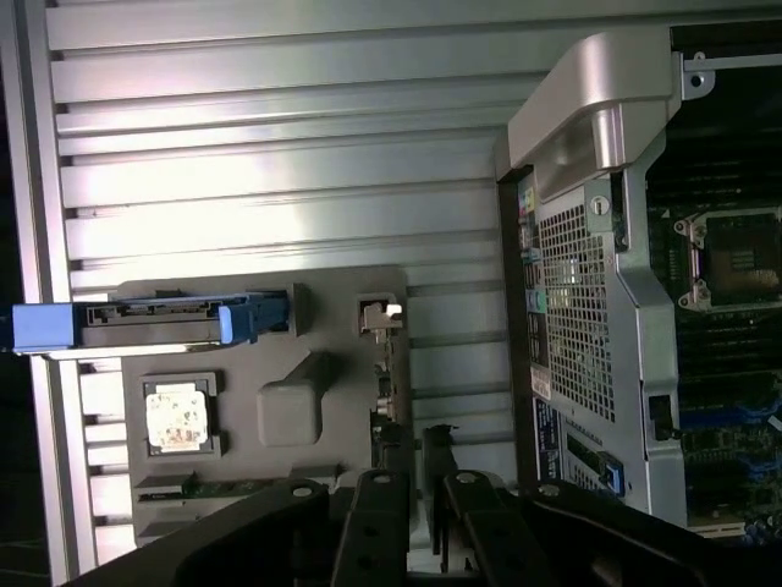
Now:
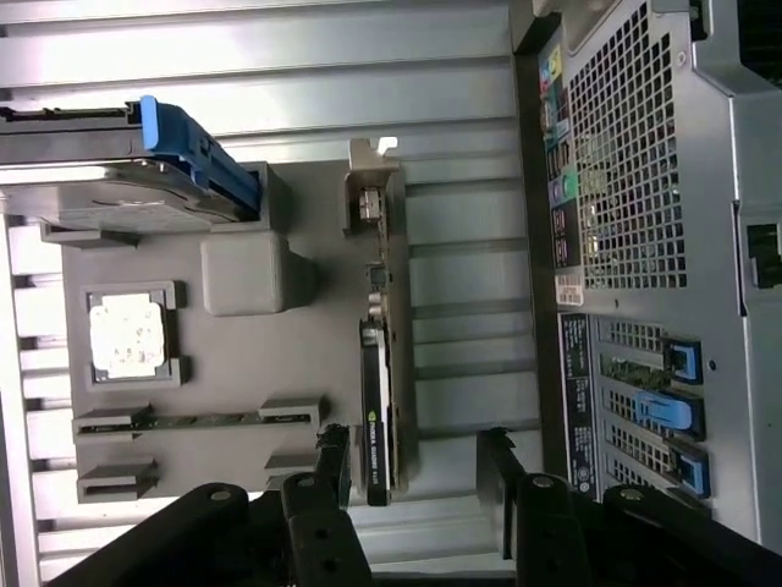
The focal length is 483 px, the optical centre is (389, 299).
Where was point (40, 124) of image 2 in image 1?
[145, 317]
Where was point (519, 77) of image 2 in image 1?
[501, 201]
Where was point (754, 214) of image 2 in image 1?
[653, 388]
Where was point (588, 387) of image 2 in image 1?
[558, 457]
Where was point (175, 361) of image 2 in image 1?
[216, 438]
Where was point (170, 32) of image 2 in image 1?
[208, 159]
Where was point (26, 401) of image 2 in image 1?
[89, 468]
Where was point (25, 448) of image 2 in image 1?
[88, 507]
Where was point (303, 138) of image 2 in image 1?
[320, 249]
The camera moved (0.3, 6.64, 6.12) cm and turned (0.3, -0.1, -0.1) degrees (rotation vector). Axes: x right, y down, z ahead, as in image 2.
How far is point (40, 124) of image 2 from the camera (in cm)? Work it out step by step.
Same point in image 1: (145, 317)
Lens distortion: small
Without the rotation = (145, 317) rotated by (-0.3, 0.1, 0.1) degrees = (146, 319)
Disparity in y = 319 - 124 = 195 px
Pixels from centre = 319 - 299 = 20 px
Depth = (focal length * move down - pixels from centre * move ahead) / disparity = (483 * 6.64 - 20 * 6.12) / 195 = (3207.12 - 122.4) / 195 = 3084.72 / 195 = 15.8 cm
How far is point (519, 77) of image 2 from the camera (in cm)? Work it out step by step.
Same point in image 1: (501, 201)
Lens distortion: small
Without the rotation = (501, 201) rotated by (-0.3, 0.1, 0.1) degrees = (502, 204)
Disparity in y = 204 - 77 = 127 px
Pixels from centre = 204 - 299 = -95 px
Depth = (focal length * move down - pixels from centre * move ahead) / disparity = (483 * 6.64 - (-95) * 6.12) / 127 = (3207.12 - (-581.4)) / 127 = 3788.52 / 127 = 29.8 cm
